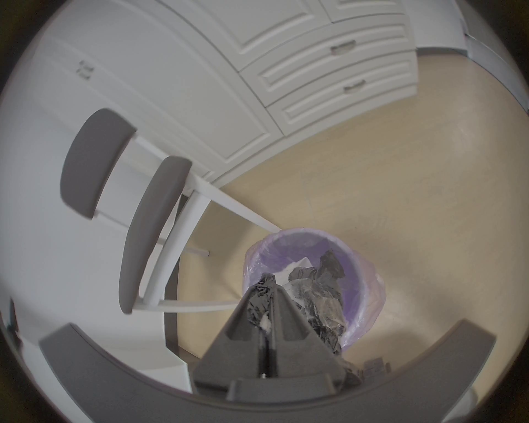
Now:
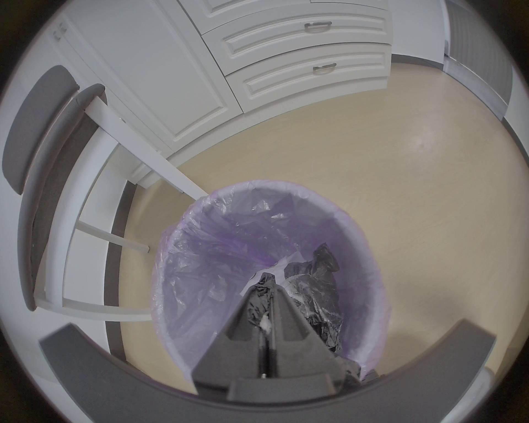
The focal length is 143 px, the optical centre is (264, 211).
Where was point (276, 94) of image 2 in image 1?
[312, 117]
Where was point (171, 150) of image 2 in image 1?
[223, 170]
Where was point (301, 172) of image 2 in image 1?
[338, 194]
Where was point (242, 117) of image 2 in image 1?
[283, 139]
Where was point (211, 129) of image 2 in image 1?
[257, 151]
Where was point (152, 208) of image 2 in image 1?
[209, 219]
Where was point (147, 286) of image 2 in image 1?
[208, 283]
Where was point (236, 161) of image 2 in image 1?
[282, 181]
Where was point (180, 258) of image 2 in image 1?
[259, 270]
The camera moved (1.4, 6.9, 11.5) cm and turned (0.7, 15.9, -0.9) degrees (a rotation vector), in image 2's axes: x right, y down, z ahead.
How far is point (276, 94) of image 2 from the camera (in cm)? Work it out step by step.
In image 1: (312, 117)
Lens distortion: too large to triangulate
Estimated depth ≈ 50.4 cm
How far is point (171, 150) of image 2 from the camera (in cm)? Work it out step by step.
In image 1: (223, 170)
Lens distortion: too large to triangulate
Estimated depth ≈ 62.1 cm
